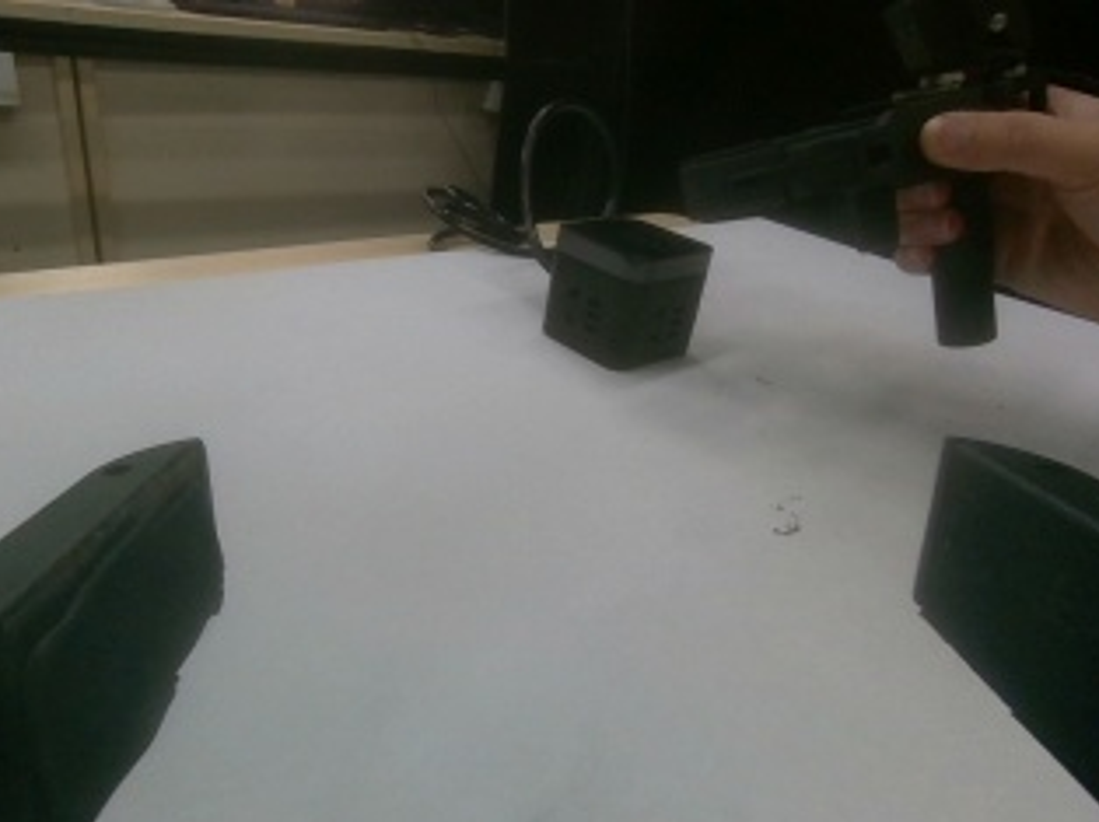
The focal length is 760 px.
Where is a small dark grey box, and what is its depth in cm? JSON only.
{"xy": [631, 267], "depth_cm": 34.3}
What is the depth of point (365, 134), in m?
1.619
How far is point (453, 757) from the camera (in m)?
0.170
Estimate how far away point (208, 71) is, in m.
1.366
